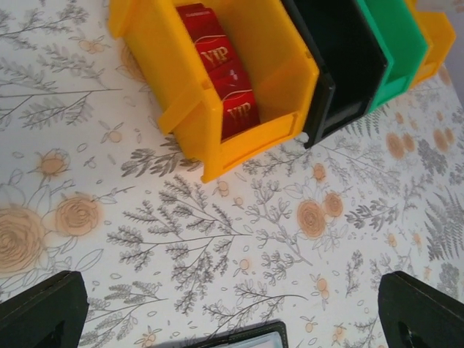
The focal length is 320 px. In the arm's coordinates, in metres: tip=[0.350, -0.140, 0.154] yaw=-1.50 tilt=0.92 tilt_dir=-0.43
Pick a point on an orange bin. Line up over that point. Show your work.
Orange bin: at (145, 21)
Where the gripper would land: (119, 286)
Error right in the picture: about -0.012 m (measured parallel to the ground, though from here the point appears right of the landing spot)
Error up in the picture: about 0.178 m
Picture right, in the arm's axes = (cos(yaw), sin(yaw)) = (cos(-1.50), sin(-1.50)) = (0.071, -0.997)
Picture up, in the arm's axes = (-sin(yaw), cos(yaw)) = (0.997, 0.071)
Move = error right * picture right + error up * picture up = -0.012 * (0.071, -0.997) + 0.178 * (0.997, 0.071) = (0.177, 0.025) m
New position = tip + move = (0.350, -0.140) + (0.177, 0.025) = (0.527, -0.115) m
Length of the move = sqrt(0.177^2 + 0.025^2) = 0.179 m
Lined up already (within 0.02 m)? 0.179 >= 0.02, so no
